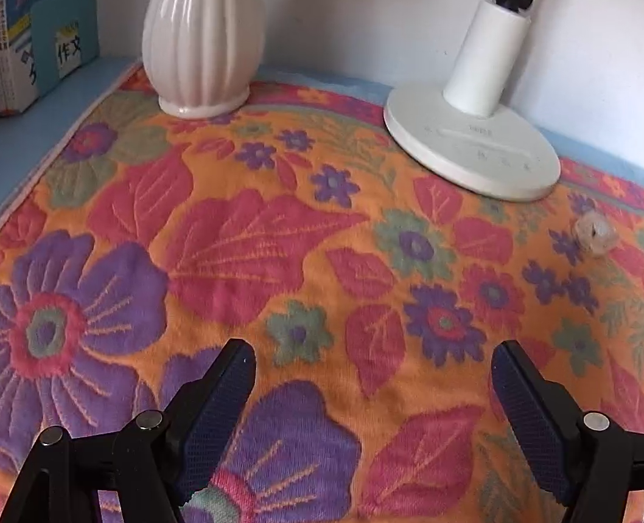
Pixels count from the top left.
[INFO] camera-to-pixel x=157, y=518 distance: 2 inches
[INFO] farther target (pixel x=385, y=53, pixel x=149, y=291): pixel x=385, y=53
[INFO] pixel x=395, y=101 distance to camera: 11 inches
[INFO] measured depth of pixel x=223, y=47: 8 inches
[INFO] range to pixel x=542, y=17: 11 inches
